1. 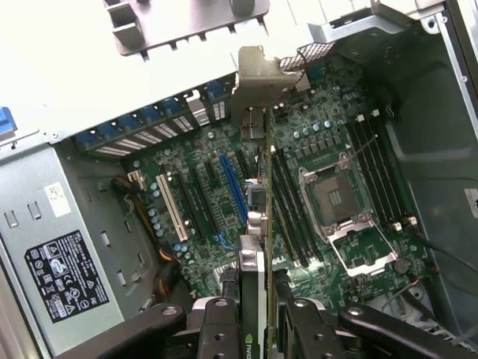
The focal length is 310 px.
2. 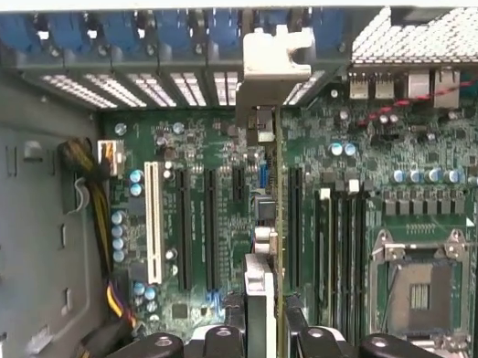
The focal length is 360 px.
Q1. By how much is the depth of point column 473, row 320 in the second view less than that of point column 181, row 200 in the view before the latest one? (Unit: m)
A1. 0.123 metres

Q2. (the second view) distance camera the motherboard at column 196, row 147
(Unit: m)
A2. About 0.262 metres

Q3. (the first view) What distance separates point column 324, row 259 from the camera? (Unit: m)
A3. About 0.396 metres

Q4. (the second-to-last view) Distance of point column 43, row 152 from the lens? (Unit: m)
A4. About 0.244 metres

